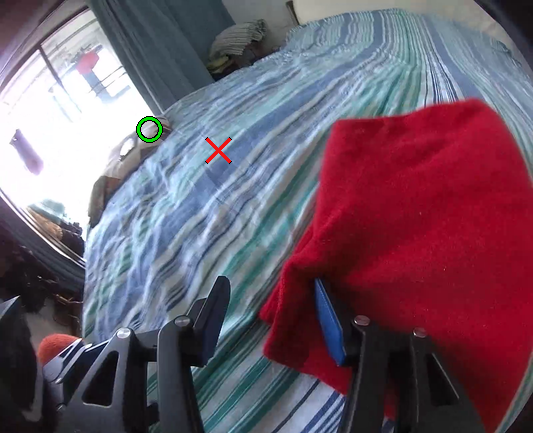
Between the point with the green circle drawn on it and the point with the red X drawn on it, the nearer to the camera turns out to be the point with the red X drawn on it.
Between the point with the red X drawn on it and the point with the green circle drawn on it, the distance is 455 millimetres.
